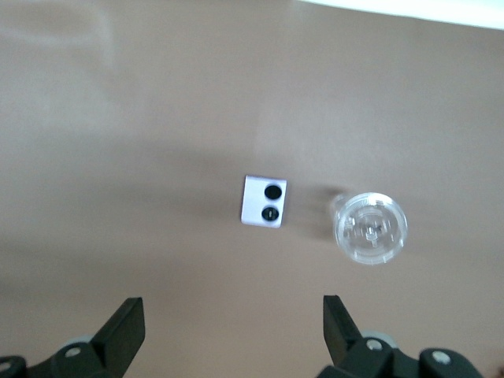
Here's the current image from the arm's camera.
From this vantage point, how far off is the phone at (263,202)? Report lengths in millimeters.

Depth: 563 millimeters.

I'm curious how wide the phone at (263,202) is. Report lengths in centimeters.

Around 7.5 centimeters, I'd say.

